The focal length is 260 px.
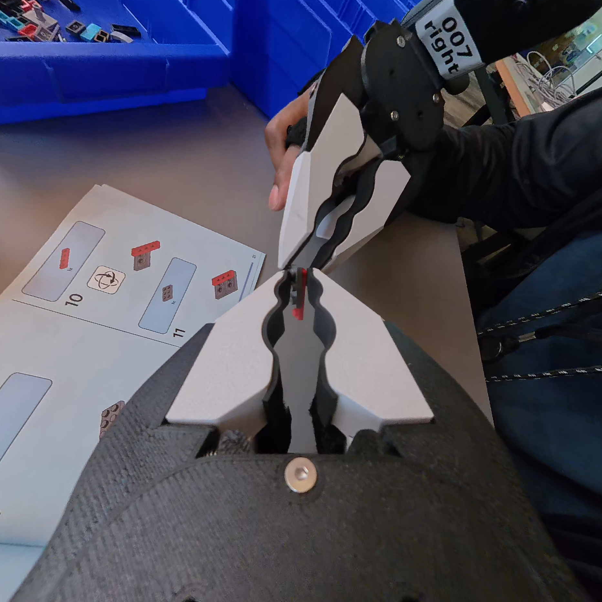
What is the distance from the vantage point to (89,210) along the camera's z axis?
0.18 m

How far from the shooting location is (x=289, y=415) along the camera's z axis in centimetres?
18.1

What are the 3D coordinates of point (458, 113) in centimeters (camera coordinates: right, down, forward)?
(158.0, -189.9, 260.7)

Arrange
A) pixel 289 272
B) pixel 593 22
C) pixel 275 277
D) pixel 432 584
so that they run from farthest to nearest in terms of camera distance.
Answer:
pixel 593 22 → pixel 289 272 → pixel 275 277 → pixel 432 584

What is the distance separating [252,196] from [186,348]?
0.20 metres

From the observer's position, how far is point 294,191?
14.4cm

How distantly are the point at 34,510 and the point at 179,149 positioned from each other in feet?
0.82

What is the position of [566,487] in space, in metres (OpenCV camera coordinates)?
(0.233, 0.163, 0.233)

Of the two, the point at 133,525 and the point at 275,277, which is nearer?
the point at 133,525

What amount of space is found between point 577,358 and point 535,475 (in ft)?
0.39

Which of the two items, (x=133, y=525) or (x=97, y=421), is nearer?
(x=133, y=525)

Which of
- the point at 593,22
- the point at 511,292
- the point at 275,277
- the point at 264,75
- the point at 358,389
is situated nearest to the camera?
the point at 358,389

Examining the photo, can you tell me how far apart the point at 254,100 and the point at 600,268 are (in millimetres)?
394

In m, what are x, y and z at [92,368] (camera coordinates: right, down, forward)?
(-0.115, 0.037, 0.143)

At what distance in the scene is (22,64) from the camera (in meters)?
0.14

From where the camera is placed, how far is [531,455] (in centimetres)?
25.6

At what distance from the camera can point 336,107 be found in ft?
0.47

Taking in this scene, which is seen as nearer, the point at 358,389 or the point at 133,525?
the point at 133,525

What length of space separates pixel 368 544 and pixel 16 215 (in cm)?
23.6

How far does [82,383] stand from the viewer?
0.454ft

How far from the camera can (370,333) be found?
0.09m

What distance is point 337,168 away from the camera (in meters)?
0.15

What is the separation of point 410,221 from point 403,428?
0.33m
